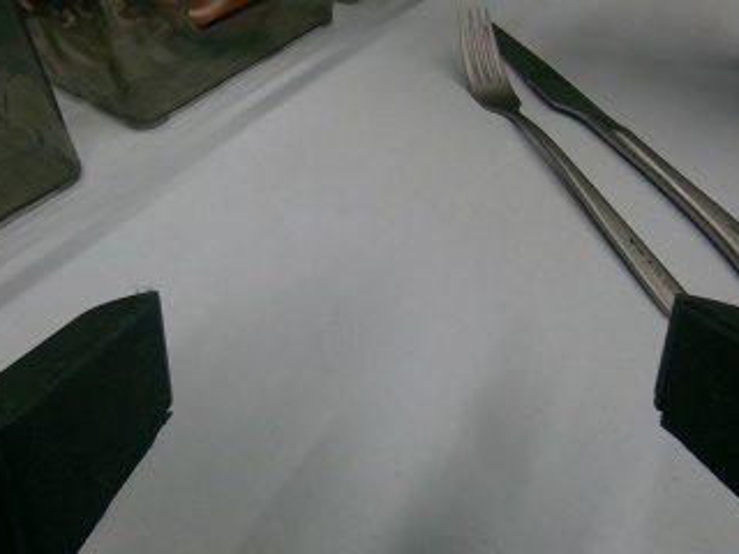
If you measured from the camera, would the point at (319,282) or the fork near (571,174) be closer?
The point at (319,282) is closer to the camera.

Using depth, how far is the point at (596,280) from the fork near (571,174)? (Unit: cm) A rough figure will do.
Just about 6 centimeters.

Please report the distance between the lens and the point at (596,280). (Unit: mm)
About 188 millimeters from the camera.

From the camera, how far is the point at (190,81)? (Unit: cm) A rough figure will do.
I'd estimate 22 centimeters.

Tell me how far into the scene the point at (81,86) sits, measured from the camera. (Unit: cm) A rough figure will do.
22 centimeters from the camera.

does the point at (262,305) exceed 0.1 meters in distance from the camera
yes

